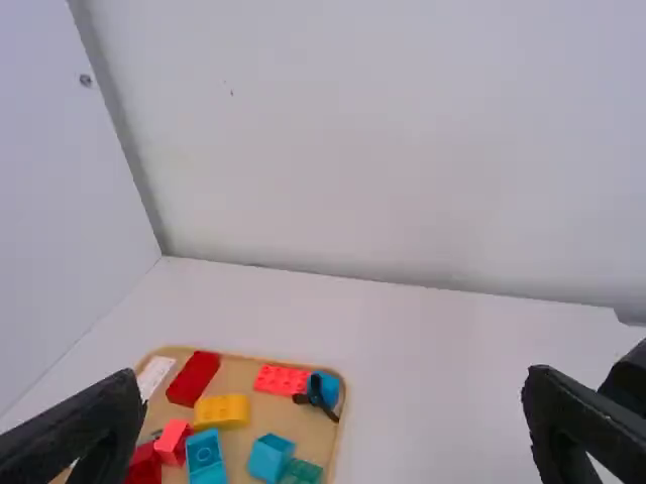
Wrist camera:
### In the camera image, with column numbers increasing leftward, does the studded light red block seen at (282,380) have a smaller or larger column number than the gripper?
Larger

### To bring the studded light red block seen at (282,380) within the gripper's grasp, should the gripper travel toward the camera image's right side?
No

